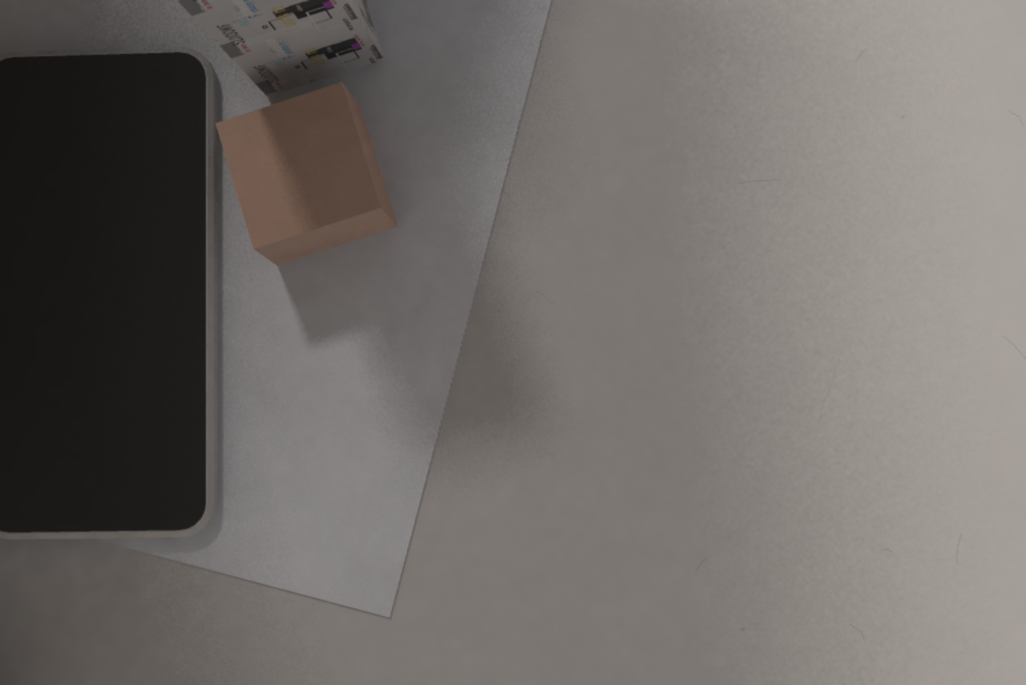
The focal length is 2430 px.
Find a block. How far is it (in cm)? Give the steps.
Location: (306, 174)
Edges: (238, 196), (375, 152)
Apparent span = sqrt((375 - 238)^2 + (196 - 152)^2) = 144 px
Physical span: about 4.3 cm
Distance = focal length * physical span / apparent span = 2430 * 4.3 / 144 = 72.6 cm
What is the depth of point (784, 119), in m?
0.724
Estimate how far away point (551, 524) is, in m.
0.718
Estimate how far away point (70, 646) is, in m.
0.726
